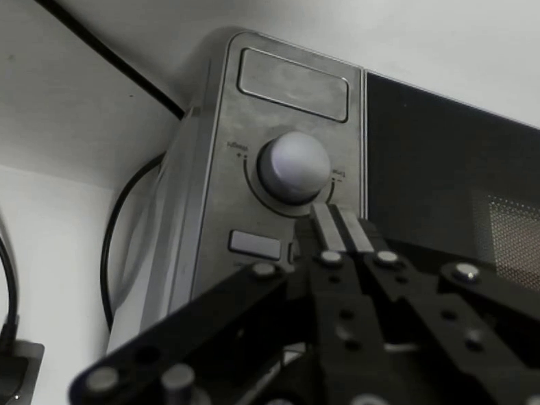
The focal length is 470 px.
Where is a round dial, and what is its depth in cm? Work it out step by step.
Position in the image: (295, 167)
Endpoints: (260, 151), (326, 186)
Apparent size = √((326 - 260)² + (186 - 151)²) = 75 px
True size ≈ 3.3 cm
Distance = focal length × true size / apparent size = 470 × 3.3 / 75 = 20.7 cm
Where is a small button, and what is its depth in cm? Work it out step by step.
Position in the image: (255, 244)
Endpoints: (229, 239), (281, 251)
Apparent size = √((281 - 229)² + (251 - 239)²) = 53 px
True size ≈ 2.3 cm
Distance = focal length × true size / apparent size = 470 × 2.3 / 53 = 20.4 cm
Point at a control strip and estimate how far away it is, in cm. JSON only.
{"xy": [236, 196], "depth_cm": 20.1}
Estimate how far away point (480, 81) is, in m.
0.274
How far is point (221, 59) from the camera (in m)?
0.229
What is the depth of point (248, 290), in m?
0.112
